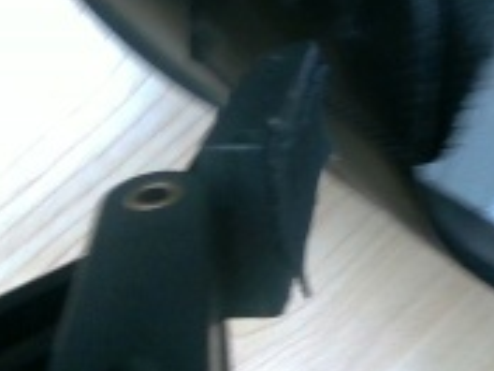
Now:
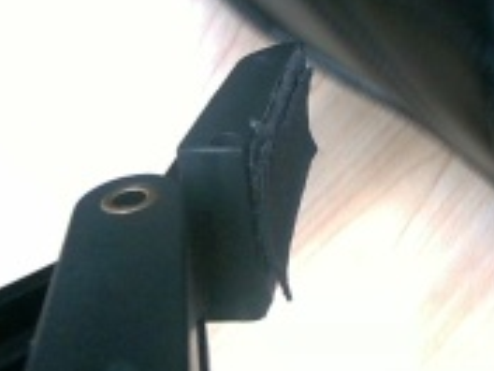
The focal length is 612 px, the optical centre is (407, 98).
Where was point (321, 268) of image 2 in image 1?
hidden
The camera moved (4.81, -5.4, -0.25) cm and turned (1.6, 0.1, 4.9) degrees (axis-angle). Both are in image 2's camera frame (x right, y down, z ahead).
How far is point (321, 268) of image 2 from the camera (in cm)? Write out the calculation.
Same point in image 1: hidden, so can't triangulate
Depth by eye ≈ 21.2 cm
